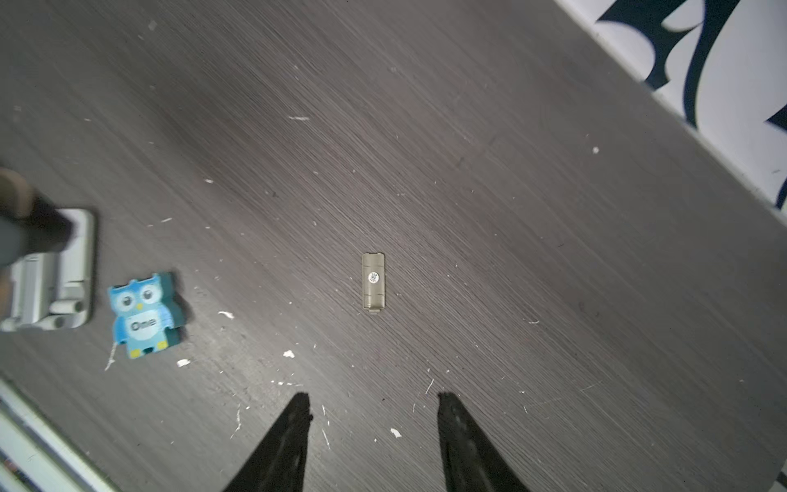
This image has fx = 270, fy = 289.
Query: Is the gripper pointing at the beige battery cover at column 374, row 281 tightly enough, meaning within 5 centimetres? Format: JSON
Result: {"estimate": false}
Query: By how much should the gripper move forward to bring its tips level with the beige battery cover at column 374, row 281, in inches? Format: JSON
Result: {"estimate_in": 7.5}
